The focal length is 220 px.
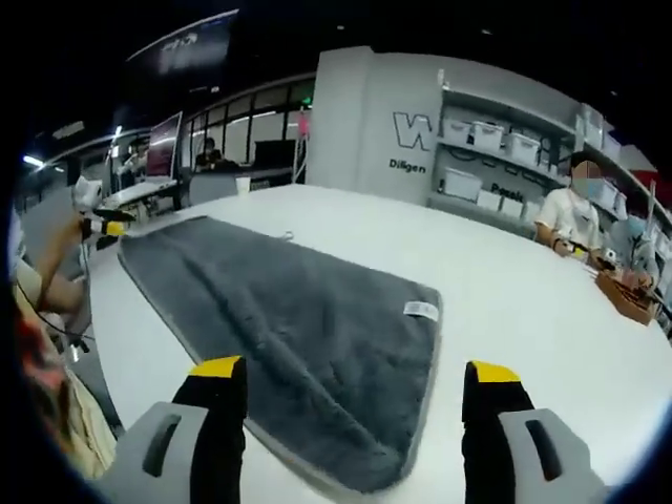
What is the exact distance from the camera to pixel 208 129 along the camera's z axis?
4.147 m

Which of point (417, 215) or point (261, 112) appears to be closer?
point (417, 215)

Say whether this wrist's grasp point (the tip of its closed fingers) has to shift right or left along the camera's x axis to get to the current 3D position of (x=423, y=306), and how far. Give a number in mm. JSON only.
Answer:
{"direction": "right", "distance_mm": 99}

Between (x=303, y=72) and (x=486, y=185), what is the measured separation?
11.362 feet

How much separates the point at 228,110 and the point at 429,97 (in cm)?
440.7

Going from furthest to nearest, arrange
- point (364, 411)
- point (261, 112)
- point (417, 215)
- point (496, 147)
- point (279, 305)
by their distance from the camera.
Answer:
point (261, 112) → point (496, 147) → point (417, 215) → point (279, 305) → point (364, 411)

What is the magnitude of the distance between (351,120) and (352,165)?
0.616 meters

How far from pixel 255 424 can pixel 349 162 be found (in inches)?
113.79

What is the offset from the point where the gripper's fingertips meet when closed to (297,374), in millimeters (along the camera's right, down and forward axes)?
(-59, 53, 62)

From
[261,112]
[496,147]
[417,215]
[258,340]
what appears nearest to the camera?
[258,340]

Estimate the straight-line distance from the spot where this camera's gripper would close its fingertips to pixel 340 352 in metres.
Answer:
0.104

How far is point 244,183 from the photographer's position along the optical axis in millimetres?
879

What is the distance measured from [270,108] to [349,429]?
15.371 ft

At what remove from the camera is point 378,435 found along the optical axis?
0.142m

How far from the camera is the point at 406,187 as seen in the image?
2586 mm

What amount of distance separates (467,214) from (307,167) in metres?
2.182

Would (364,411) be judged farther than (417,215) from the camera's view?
No

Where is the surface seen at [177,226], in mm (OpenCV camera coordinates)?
(-498, -103, 509)

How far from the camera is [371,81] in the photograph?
85.12 inches

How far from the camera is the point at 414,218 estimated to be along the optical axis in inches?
31.03

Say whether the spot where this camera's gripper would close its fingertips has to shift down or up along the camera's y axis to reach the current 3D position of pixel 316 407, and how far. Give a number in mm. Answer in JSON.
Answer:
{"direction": "down", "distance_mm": 72}

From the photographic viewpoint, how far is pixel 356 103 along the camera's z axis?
2301mm

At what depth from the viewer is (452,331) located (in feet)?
0.903

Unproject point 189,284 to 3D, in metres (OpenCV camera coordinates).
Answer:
(-0.254, 0.037, 0.291)

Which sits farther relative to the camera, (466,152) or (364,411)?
(466,152)

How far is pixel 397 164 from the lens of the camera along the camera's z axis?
2531 mm

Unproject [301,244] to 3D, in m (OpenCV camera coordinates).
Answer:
(-0.101, -0.038, 0.486)
